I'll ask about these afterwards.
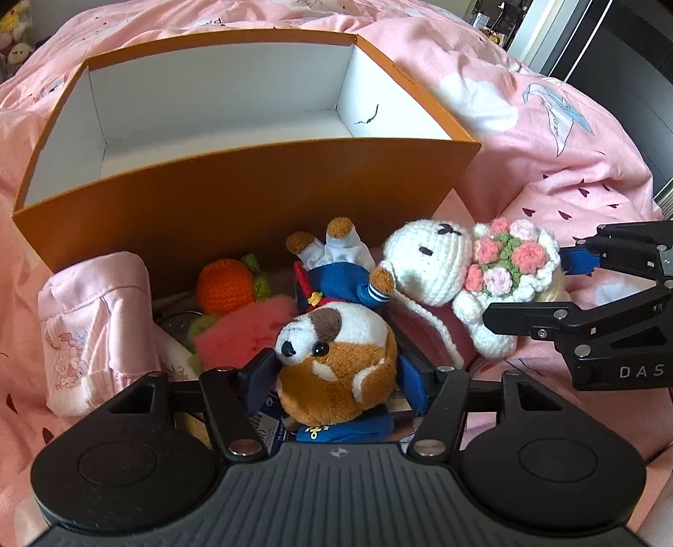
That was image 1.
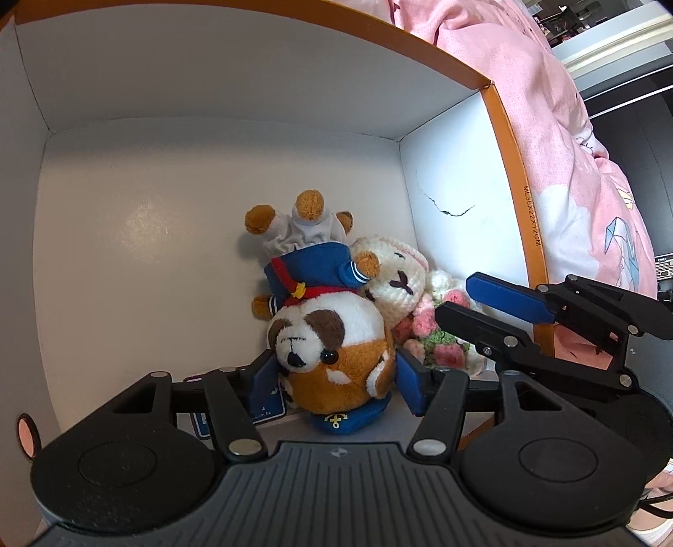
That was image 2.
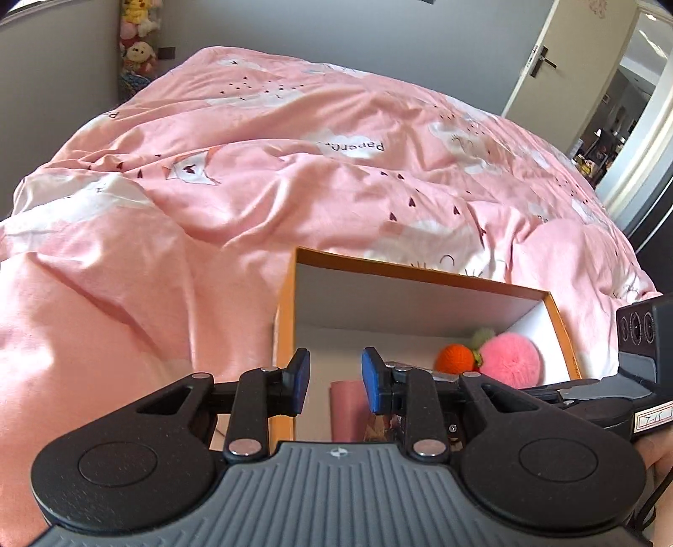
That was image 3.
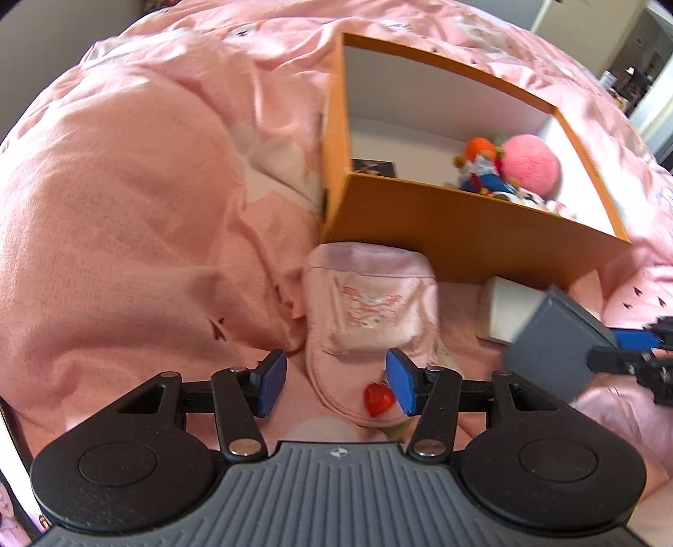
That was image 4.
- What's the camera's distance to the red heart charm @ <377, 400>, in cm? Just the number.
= 17.5
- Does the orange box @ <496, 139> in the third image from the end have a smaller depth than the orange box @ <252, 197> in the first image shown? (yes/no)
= No
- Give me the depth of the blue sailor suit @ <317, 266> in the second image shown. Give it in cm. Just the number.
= 16.2
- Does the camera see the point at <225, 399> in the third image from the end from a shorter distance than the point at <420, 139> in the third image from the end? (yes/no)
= Yes
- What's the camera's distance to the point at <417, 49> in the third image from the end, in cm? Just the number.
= 14.0
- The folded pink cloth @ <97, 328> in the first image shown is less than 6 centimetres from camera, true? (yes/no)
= No
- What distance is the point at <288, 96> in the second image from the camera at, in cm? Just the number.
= 17.8
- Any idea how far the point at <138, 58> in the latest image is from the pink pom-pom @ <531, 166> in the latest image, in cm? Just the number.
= 46.9
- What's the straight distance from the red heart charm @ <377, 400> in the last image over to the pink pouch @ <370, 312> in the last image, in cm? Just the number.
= 5.6
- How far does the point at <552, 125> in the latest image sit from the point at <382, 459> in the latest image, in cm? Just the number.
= 44.7
